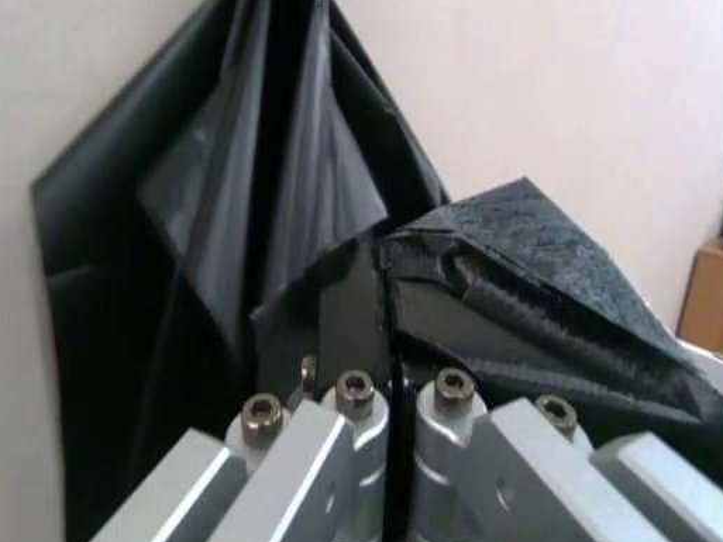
Not the pixel distance, the real one: how far is point column 499, row 73 from point column 395, row 189?
Answer:
~0.27 metres
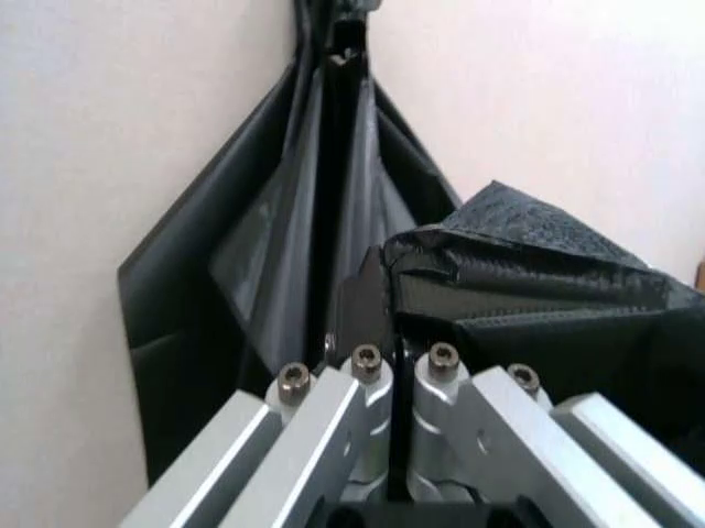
Not the pixel distance, the real one: how far is point column 197, row 339 from point column 402, row 101?
Answer:
~0.24 metres
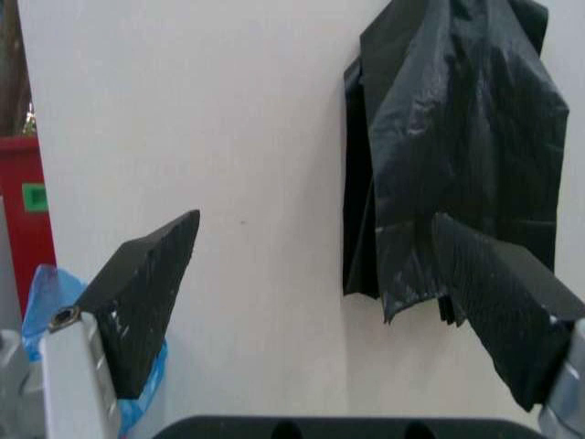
Not the pixel distance, the real one: how far is point column 234, row 185 from point column 310, row 395?
Answer:
~0.35 metres
